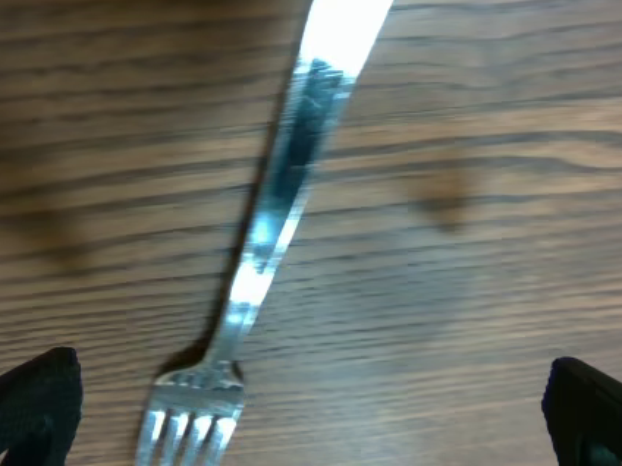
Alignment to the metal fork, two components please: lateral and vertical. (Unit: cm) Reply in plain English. 3.1cm to the left and 3.1cm down.
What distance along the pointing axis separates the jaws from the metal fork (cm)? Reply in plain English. The metal fork is 2.3cm ahead.
